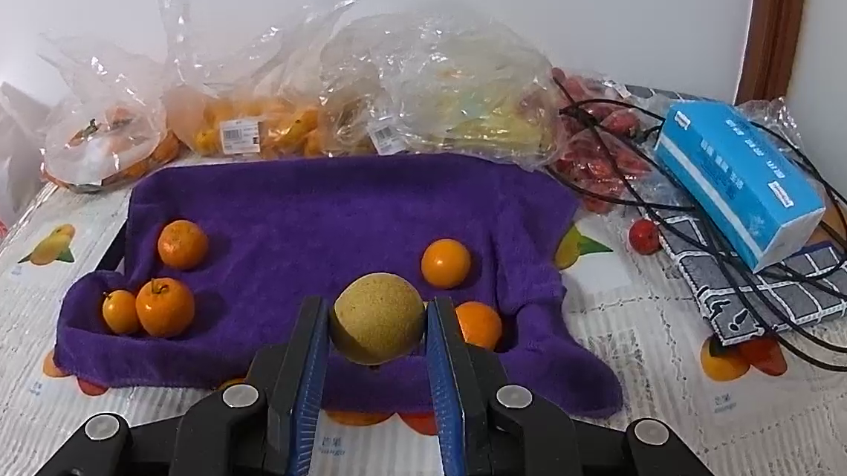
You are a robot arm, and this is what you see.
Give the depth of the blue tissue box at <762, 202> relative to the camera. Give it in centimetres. 24.8 centimetres
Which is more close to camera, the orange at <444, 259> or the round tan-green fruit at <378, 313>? the round tan-green fruit
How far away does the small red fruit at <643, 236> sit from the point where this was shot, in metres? 0.314 metres
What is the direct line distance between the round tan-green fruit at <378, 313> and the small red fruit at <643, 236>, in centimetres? 28.9 centimetres
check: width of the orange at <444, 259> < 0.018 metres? no
